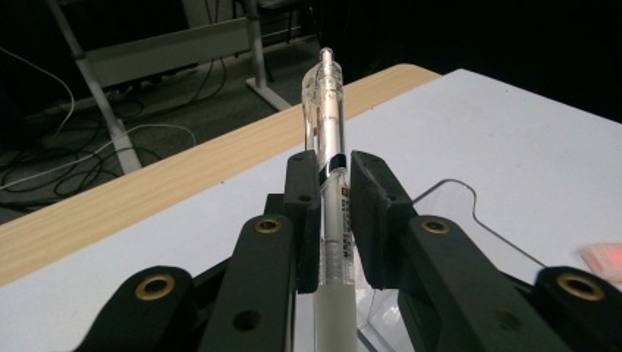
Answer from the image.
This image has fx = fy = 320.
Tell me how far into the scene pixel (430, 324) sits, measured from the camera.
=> about 65 millimetres
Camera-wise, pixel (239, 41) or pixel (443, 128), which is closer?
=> pixel (443, 128)
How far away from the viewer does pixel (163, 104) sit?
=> about 1626 millimetres
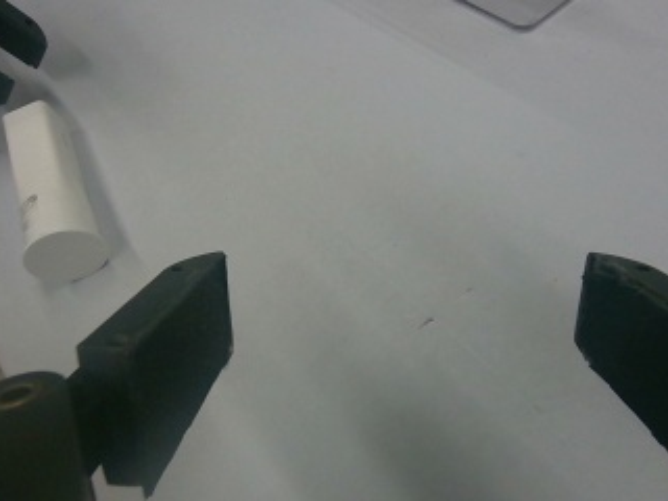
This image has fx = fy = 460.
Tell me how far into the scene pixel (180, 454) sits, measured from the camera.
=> about 145 millimetres
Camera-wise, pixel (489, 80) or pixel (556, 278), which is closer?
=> pixel (556, 278)
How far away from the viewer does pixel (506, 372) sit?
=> about 139 millimetres
